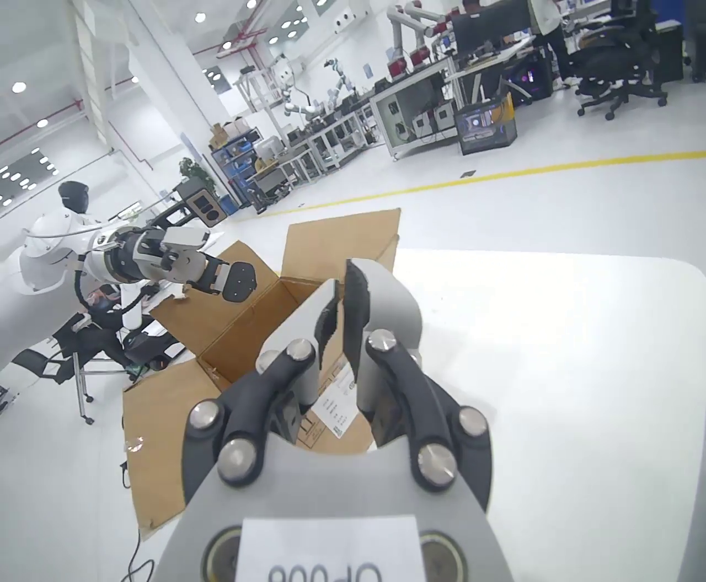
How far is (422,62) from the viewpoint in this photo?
9.618ft

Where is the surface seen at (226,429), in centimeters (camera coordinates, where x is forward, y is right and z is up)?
(6.3, -2.8, -3.5)

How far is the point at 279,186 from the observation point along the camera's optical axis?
531.8 cm

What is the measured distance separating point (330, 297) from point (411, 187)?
2946 mm

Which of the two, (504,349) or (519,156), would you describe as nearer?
(504,349)

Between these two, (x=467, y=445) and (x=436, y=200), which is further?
(x=436, y=200)

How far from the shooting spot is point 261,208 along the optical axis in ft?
16.98

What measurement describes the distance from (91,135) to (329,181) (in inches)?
200.05

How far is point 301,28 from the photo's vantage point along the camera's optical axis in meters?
4.63

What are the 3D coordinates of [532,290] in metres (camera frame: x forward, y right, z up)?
(0.442, 0.331, -0.011)

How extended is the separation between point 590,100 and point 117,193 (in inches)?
301.67

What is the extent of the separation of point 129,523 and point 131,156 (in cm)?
657.5

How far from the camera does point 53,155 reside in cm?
485.4

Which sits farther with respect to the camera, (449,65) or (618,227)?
(449,65)

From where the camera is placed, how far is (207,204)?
1.206ft

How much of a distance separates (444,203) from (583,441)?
2.17 metres

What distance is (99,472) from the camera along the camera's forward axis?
1.53 meters

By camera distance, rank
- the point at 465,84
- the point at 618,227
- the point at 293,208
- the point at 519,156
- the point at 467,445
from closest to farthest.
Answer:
the point at 467,445
the point at 618,227
the point at 519,156
the point at 465,84
the point at 293,208

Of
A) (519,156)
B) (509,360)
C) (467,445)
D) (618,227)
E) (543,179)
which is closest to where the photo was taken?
(467,445)

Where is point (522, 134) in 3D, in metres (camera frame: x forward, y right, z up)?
(2.479, 1.804, 1.492)

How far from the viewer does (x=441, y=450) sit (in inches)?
2.33

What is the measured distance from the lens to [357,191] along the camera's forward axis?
3.52 meters

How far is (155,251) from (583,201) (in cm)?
201.7
